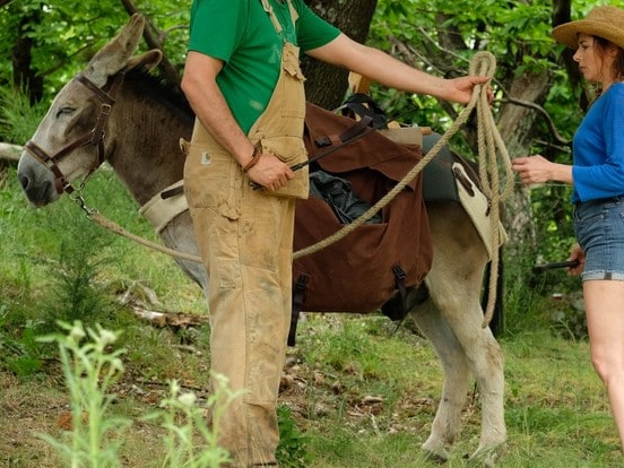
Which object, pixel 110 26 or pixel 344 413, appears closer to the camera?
pixel 344 413

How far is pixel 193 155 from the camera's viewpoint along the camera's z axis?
4.83 m

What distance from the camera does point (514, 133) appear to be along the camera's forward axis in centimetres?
1307

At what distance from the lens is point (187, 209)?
5990mm

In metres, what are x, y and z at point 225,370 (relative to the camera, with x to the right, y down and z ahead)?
(-0.34, 0.53, 4.79)

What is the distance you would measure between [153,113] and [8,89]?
7.85 metres

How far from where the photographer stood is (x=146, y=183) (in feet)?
20.6

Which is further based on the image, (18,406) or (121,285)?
(121,285)

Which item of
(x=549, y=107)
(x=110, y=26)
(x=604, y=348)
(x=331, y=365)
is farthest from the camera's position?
(x=549, y=107)

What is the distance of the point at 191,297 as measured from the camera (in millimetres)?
10209

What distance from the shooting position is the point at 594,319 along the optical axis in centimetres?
478

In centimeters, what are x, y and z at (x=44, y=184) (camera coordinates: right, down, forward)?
(-135, -25, 621)

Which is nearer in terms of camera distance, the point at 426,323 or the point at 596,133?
the point at 596,133

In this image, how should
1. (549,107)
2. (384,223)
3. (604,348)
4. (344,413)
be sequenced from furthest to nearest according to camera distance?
(549,107)
(344,413)
(384,223)
(604,348)

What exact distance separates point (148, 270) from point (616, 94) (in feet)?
20.1

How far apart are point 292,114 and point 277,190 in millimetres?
319

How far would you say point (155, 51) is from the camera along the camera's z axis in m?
6.29

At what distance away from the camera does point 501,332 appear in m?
10.9

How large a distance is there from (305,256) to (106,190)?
5.26 m

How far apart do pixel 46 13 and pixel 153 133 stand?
8517mm

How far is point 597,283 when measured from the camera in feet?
15.6

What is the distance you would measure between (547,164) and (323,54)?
115 cm

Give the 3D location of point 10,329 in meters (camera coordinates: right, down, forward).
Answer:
(-1.98, 0.62, 8.10)
